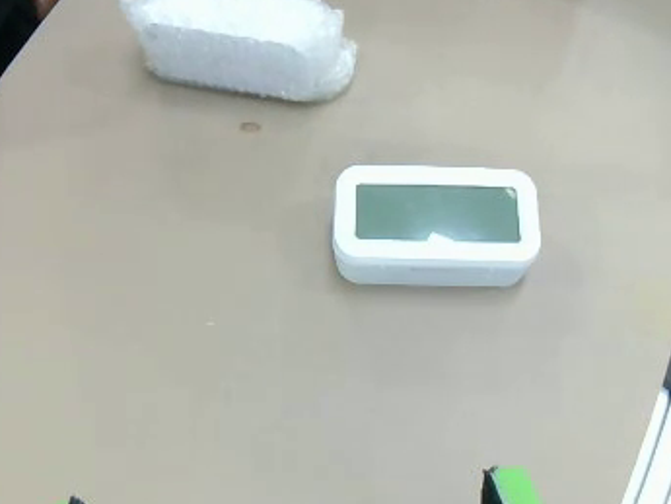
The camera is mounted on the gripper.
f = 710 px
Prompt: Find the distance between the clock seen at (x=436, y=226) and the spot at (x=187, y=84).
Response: 24.5 centimetres

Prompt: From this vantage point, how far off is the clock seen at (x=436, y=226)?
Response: 45.7 centimetres

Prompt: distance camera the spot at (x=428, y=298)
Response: 48.7 centimetres

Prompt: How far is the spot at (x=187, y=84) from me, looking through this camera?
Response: 56.1 centimetres

